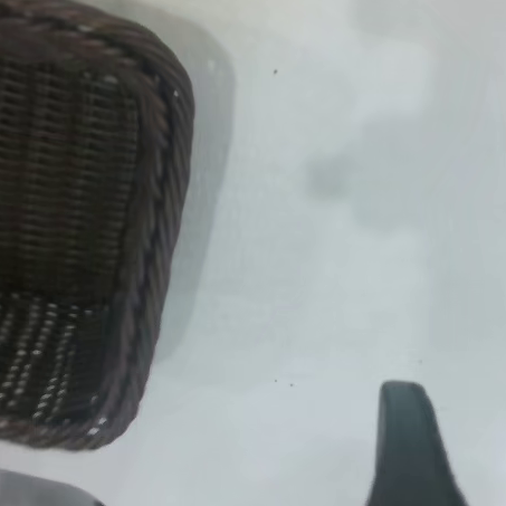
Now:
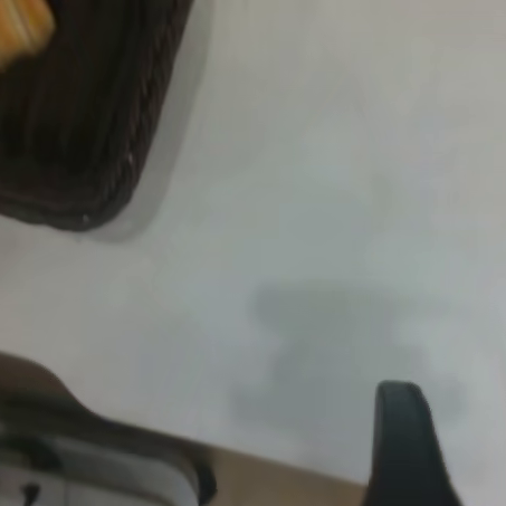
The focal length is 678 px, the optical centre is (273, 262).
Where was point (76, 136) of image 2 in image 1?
[78, 263]
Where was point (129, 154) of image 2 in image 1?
[127, 369]
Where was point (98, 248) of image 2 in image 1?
hidden
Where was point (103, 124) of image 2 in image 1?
[108, 246]
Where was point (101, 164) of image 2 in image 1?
[111, 296]
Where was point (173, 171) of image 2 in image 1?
[200, 284]
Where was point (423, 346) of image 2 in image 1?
out of view
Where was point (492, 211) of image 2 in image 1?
out of view
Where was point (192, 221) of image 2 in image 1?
[228, 340]
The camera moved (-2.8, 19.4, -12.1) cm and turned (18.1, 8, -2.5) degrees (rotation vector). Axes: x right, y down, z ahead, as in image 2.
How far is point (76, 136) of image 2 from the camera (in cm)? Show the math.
Match in image 1: (78, 263)
Lens distortion: small
Without the rotation = (78, 263) rotated by (-18.1, -8, 2.5) degrees = (-48, 479)
Shift in y = 479 - 136 = 343 px
Pixels from centre = 479 - 262 = 217 px
Depth = (focal length * move down - pixels from centre * move ahead) / shift = (678 * 19.4 - 217 * (-12.1)) / 343 = (13153.2 - (-2625.7)) / 343 = 15778.9 / 343 = 46.0 cm
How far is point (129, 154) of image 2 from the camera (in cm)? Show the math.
Match in image 1: (127, 369)
Lens distortion: small
Without the rotation = (127, 369) rotated by (-18.1, -8, 2.5) degrees = (-10, 609)
Shift in y = 609 - 154 = 455 px
Pixels from centre = 609 - 262 = 347 px
Depth = (focal length * move down - pixels from centre * move ahead) / shift = (678 * 19.4 - 347 * (-12.1)) / 455 = (13153.2 - (-4198.7)) / 455 = 17351.9 / 455 = 38.1 cm
